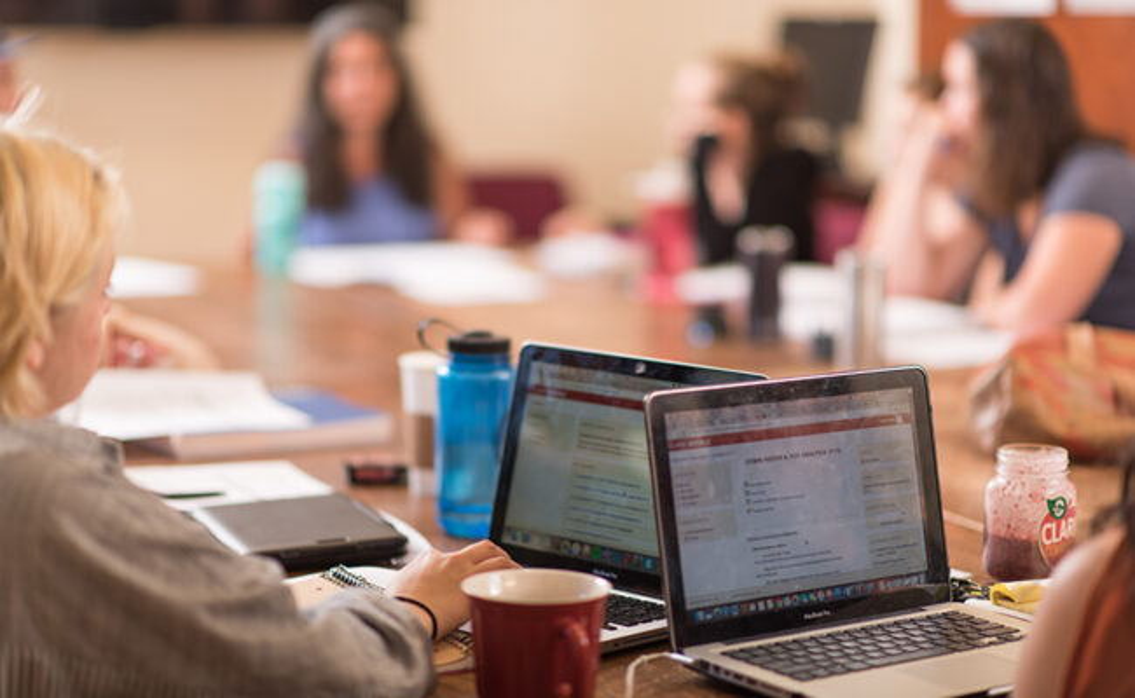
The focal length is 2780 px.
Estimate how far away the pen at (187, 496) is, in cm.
281.4
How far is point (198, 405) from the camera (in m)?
3.225
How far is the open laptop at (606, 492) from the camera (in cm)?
249.5
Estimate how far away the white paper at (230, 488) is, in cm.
288.9
